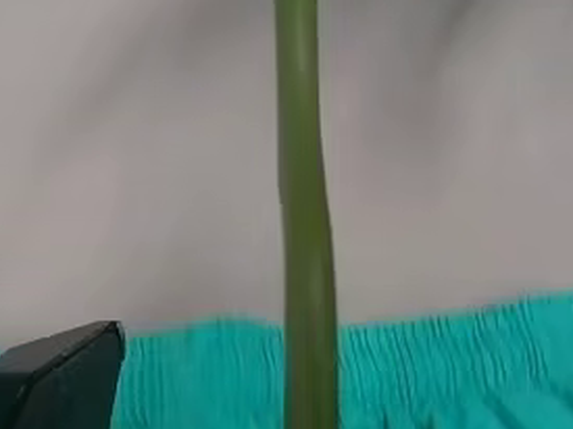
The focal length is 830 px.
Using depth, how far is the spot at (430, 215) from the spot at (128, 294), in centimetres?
~10.5 centimetres
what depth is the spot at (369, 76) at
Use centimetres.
~32.1 centimetres
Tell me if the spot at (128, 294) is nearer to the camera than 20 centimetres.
No
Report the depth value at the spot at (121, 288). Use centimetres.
~25.3 centimetres
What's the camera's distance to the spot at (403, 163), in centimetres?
~29.4 centimetres
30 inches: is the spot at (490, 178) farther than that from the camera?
No
